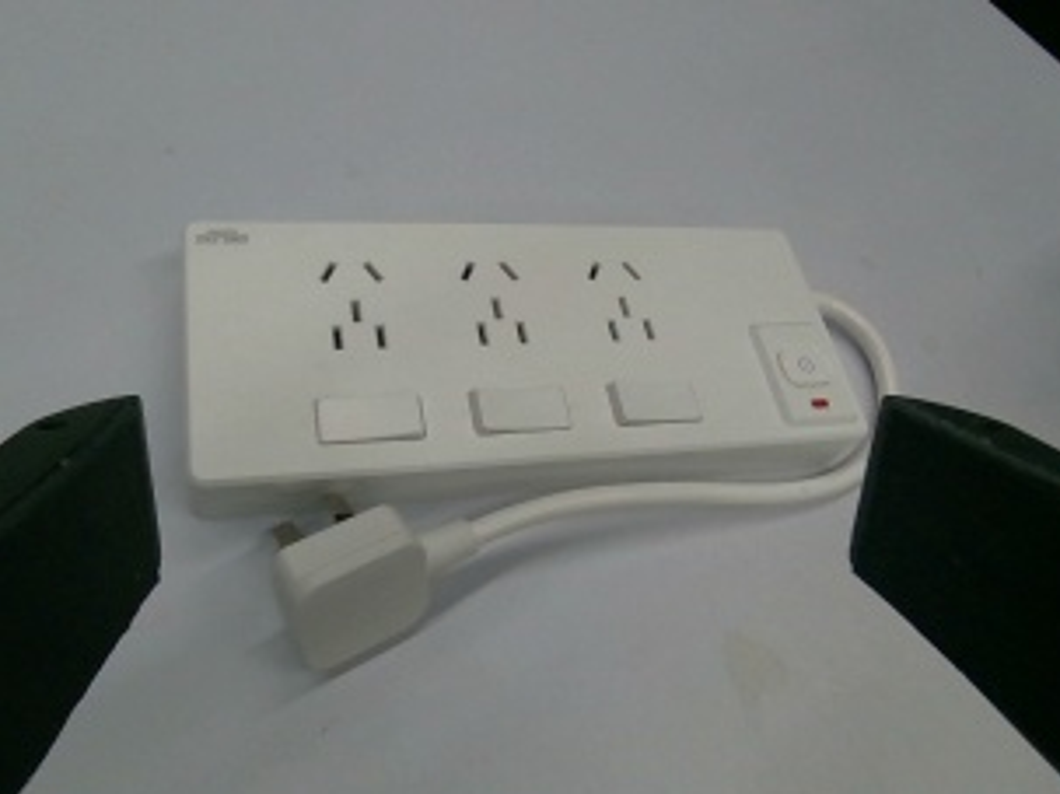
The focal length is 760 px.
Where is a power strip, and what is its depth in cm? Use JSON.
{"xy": [432, 358], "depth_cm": 22.3}
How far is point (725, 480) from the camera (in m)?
0.26
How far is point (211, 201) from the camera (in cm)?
26.3
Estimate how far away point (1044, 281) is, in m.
0.34
